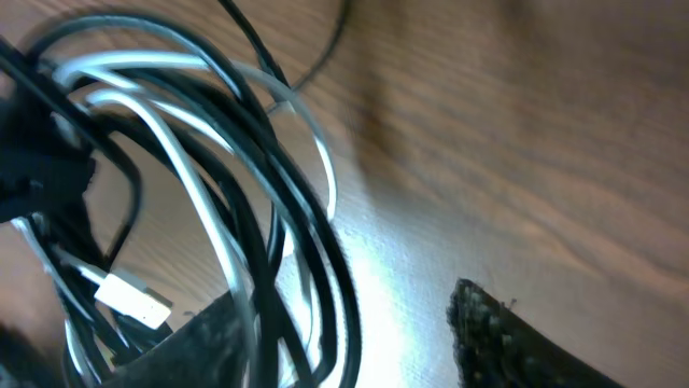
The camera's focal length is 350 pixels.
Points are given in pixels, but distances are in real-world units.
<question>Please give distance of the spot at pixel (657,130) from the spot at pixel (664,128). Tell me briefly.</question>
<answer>Estimated: 0.3cm.</answer>
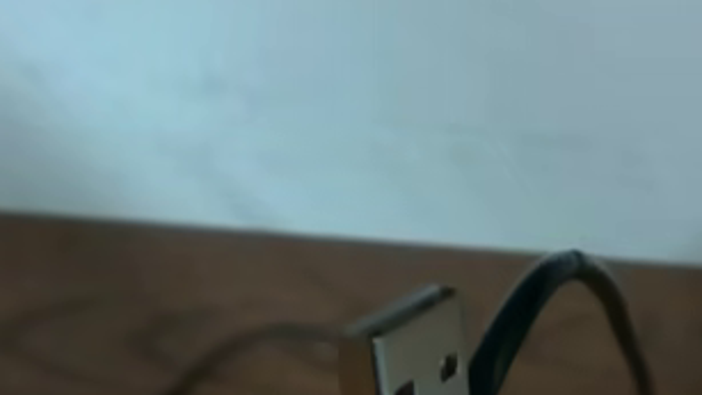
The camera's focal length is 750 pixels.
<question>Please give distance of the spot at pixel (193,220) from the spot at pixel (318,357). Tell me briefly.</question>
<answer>Estimated: 14.6cm.</answer>
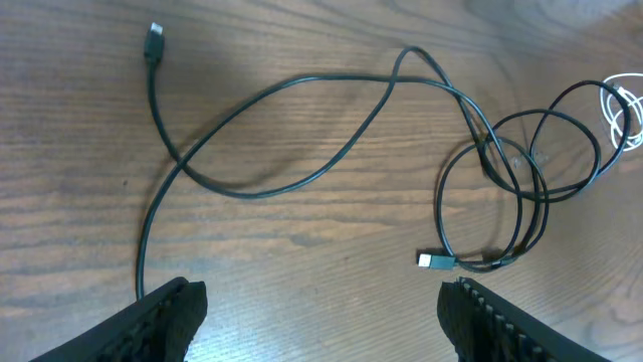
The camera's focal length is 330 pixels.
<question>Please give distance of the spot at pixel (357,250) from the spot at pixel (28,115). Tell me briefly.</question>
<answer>Estimated: 25.9cm.</answer>
